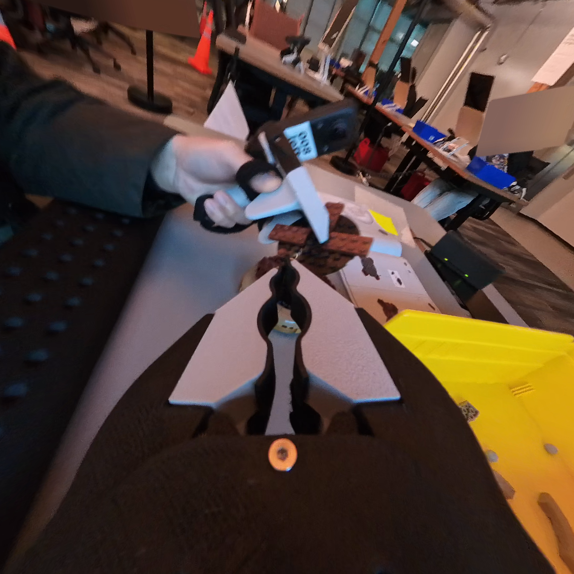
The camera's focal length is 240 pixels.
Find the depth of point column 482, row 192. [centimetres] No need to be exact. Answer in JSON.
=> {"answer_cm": 196}
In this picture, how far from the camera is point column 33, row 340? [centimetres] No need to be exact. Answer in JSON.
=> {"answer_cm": 16}
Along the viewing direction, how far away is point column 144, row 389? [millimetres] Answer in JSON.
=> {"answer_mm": 67}
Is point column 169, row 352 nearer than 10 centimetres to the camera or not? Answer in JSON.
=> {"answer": true}
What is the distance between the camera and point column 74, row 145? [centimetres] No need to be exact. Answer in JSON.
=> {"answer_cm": 23}
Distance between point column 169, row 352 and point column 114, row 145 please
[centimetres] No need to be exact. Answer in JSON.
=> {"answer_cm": 25}
